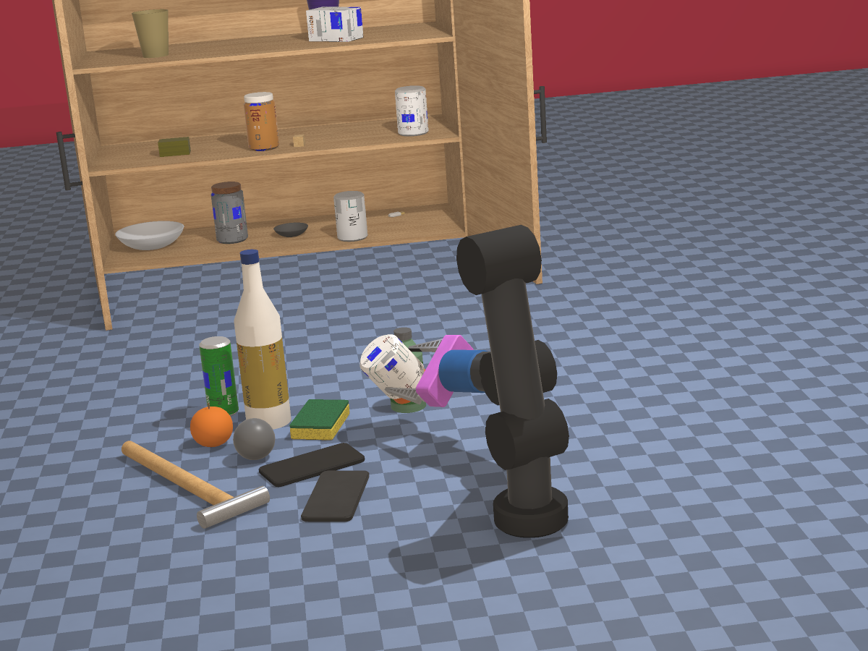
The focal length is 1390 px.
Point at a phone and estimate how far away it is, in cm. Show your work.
Position in the image: (311, 464)
Opposite edges: (265, 478), (357, 450)
Apparent size = √((357 − 265)² + (478 − 450)²) = 96 px
Real size ≈ 15.7 cm
Distance = focal length × real size / apparent size = 1390 × 15.7 / 96 = 227.3 cm
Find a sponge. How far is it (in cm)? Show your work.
Position in the image: (320, 419)
Opposite edges: (294, 419), (345, 420)
Apparent size = √((345 − 294)² + (420 − 419)²) = 51 px
Real size ≈ 8.5 cm
Distance = focal length × real size / apparent size = 1390 × 8.5 / 51 = 231.7 cm
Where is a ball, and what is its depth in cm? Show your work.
Position in the image: (254, 439)
Opposite edges: (233, 439), (275, 439)
Apparent size = 275 − 233 = 42 px
Real size ≈ 6.6 cm
Distance = focal length × real size / apparent size = 1390 × 6.6 / 42 = 218.4 cm
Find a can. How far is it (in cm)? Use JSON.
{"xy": [219, 374], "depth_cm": 236.8}
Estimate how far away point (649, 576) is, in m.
1.79
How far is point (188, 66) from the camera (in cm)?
346.0
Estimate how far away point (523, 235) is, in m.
1.86
